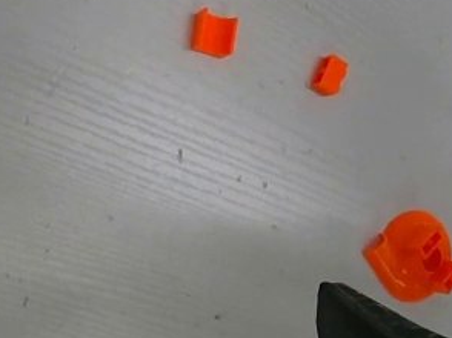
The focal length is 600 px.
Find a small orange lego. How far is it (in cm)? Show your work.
Location: (408, 254)
Opposite edges: (391, 222), (438, 292)
Size in the image = √((438 - 391)² + (292 - 222)²) = 84 px
Real size ≈ 4.2 cm
Distance = focal length · real size / size in the image = 600 · 4.2 / 84 = 30.0 cm
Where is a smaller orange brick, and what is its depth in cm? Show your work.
Location: (332, 68)
Opposite edges: (321, 94), (337, 57)
Size in the image = √((337 - 321)² + (94 - 57)²) = 40 px
Real size ≈ 1.8 cm
Distance = focal length · real size / size in the image = 600 · 1.8 / 40 = 27.0 cm
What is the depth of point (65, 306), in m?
0.241
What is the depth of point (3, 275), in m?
0.231
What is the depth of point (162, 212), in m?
0.254
